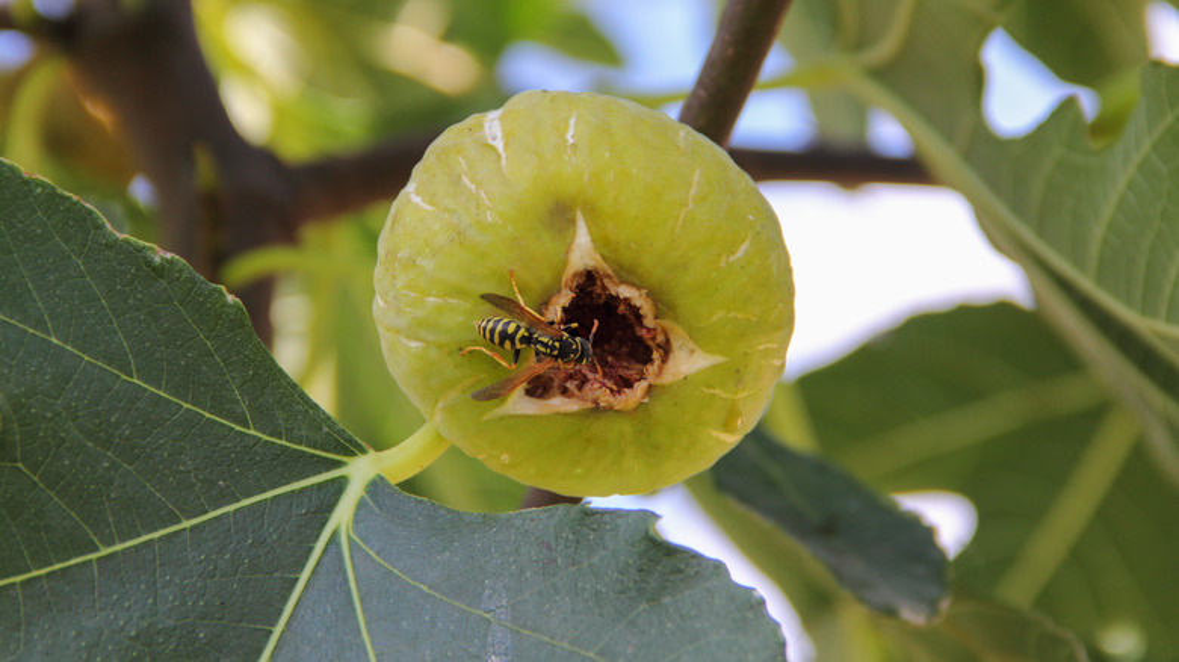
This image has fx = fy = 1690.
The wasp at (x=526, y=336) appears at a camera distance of 19.2 cm.
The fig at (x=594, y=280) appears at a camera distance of 19.8 cm.
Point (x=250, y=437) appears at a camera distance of 21.1 cm.
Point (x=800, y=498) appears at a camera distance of 28.2 cm.
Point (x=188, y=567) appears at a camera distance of 20.3 cm.
